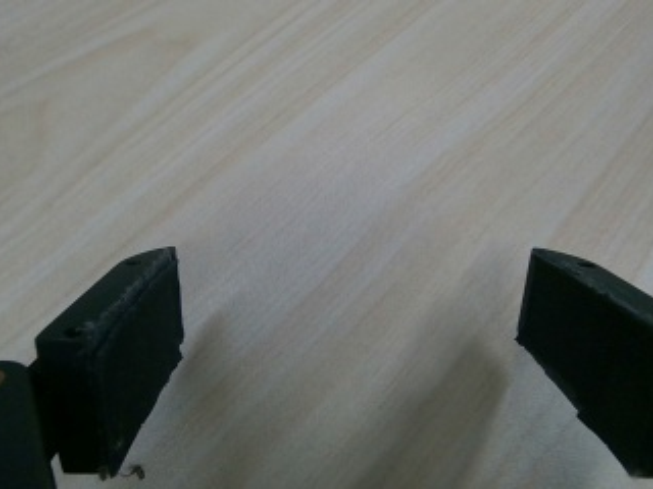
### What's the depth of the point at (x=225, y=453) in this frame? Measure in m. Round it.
0.10 metres

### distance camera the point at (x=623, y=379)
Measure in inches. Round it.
3 inches

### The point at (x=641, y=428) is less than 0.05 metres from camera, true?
nope

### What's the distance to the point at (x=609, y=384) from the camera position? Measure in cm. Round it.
7 centimetres

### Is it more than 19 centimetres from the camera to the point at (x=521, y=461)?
nope

